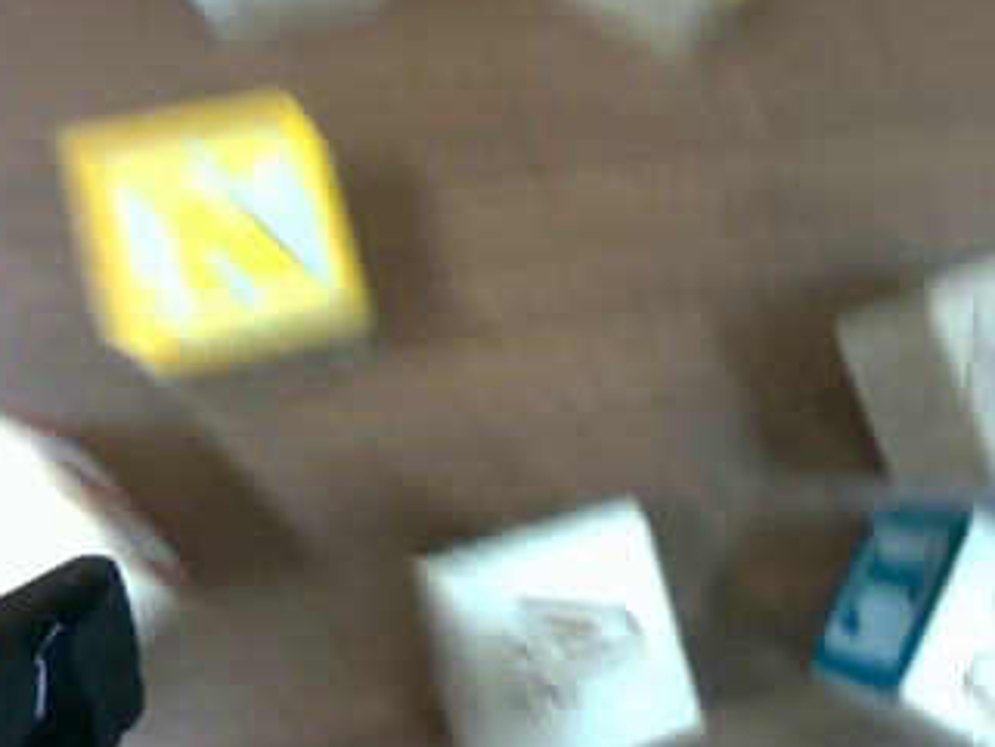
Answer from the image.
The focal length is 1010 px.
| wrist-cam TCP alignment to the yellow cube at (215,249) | Left 5.2 cm, up 1.6 cm. |
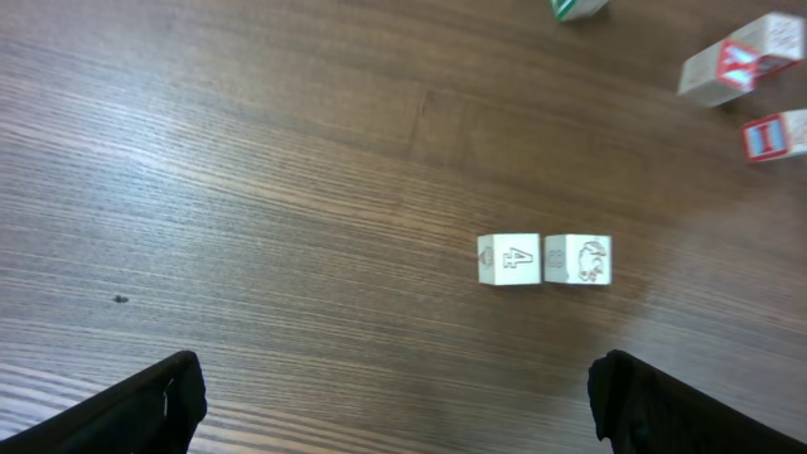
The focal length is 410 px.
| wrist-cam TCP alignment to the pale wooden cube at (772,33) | Right 25.8 cm, up 7.0 cm. |
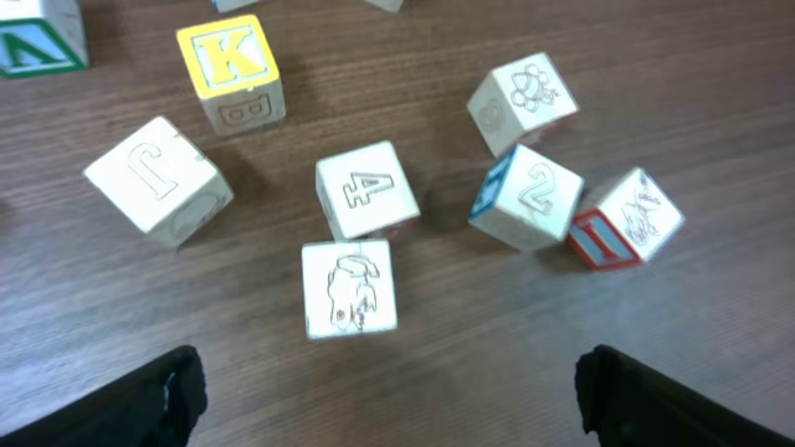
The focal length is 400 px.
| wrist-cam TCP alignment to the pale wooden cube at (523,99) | Right 5.3 cm, up 4.5 cm. |
